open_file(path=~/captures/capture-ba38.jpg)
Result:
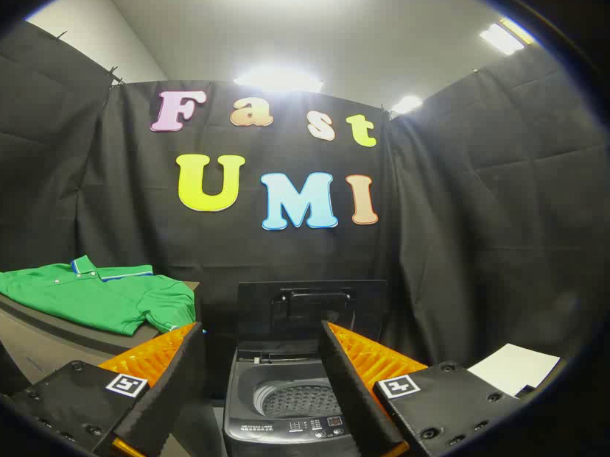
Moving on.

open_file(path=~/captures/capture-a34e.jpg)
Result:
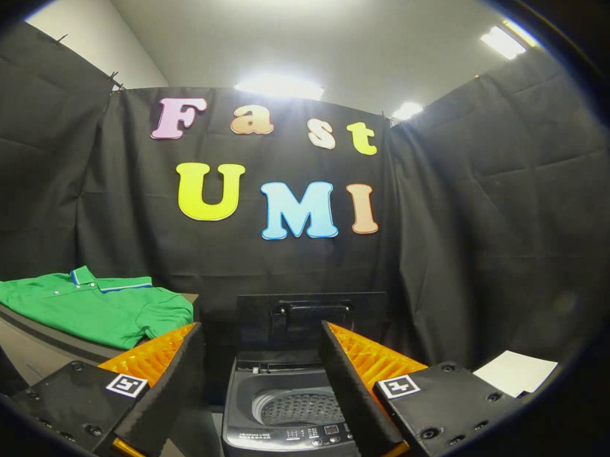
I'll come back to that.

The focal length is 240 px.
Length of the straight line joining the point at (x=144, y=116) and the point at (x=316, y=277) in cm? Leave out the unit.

123.0

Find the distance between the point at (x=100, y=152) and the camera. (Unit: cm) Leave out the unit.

70.3

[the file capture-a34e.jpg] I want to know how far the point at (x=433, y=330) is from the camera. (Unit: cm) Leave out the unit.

87.6

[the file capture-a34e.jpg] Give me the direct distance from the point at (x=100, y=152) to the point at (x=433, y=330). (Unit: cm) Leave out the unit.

177.5

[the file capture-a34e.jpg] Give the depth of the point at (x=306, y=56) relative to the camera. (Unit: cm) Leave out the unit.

151.1

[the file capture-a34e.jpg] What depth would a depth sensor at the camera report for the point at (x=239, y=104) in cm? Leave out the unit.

108.5

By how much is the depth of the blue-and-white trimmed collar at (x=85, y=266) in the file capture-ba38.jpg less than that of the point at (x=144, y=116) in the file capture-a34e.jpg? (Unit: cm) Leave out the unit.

51.0

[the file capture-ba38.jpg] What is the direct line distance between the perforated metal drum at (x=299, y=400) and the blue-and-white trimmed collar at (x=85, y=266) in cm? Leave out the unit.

62.6

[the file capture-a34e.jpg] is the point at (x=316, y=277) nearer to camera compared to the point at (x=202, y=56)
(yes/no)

yes

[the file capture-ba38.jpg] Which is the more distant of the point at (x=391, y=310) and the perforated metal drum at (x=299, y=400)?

point at (x=391, y=310)

